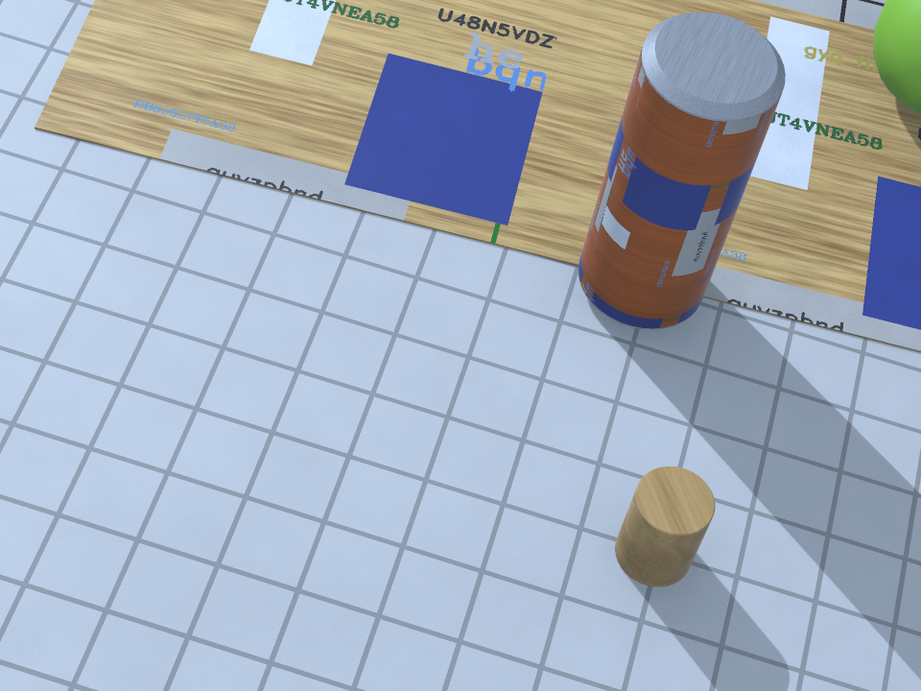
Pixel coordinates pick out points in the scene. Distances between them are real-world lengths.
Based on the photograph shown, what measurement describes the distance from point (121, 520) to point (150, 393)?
0.057 meters

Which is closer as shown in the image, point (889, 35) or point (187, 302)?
point (187, 302)

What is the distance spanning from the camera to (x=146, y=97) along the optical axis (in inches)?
33.02

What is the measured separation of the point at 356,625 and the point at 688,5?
36.3cm

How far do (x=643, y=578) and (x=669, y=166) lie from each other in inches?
5.98

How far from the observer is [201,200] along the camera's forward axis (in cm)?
81.1

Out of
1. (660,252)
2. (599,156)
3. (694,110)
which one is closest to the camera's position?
(694,110)

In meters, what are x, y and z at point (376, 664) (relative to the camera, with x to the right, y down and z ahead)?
(-0.030, 0.113, 0.698)

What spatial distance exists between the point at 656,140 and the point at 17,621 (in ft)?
0.933

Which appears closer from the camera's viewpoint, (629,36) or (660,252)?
(660,252)

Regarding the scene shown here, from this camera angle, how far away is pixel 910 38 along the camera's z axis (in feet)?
2.804

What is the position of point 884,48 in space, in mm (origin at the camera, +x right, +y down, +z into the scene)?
(187, -131, 869)

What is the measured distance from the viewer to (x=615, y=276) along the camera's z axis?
30.63 inches

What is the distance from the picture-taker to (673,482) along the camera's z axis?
0.714 meters

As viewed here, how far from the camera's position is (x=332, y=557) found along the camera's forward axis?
2.367 ft

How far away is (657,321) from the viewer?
792mm

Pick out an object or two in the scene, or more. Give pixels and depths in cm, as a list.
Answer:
- cylinder (664, 526): 70.3 cm

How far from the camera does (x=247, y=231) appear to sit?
80.5cm
